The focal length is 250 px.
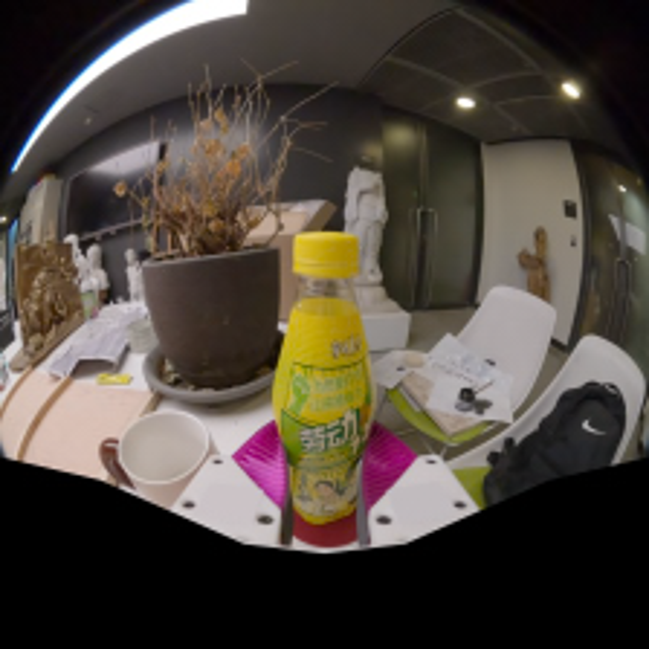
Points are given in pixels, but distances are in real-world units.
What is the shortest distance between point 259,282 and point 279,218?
11.3cm

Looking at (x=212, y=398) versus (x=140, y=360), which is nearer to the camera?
(x=212, y=398)

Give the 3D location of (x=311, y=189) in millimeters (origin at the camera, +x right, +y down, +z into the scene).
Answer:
(-131, -1307, 2232)

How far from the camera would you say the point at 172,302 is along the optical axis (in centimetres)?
27.7

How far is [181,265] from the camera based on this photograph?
259 millimetres

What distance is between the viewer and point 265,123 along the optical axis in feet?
6.121

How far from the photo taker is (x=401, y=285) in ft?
9.795

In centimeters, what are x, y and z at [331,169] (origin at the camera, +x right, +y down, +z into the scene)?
(6.8, -154.3, 220.3)

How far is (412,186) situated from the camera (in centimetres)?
257.0

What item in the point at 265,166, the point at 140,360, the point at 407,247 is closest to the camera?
the point at 140,360

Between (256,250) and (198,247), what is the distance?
89mm

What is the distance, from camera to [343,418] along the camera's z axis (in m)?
0.109

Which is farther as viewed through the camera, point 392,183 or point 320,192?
point 392,183

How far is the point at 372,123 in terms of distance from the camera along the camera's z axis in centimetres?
208.8

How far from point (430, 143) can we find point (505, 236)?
1.606 metres

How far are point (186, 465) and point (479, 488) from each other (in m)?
0.623

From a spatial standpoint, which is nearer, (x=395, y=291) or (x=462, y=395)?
(x=462, y=395)

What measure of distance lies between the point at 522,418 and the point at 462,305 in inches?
126.16

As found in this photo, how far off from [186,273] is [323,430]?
24.9 centimetres

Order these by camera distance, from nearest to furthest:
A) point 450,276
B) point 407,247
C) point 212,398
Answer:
point 212,398, point 407,247, point 450,276

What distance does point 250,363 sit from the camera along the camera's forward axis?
14.27 inches

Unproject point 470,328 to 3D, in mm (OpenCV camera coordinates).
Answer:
(654, 23, 1004)

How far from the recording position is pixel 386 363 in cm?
100.5
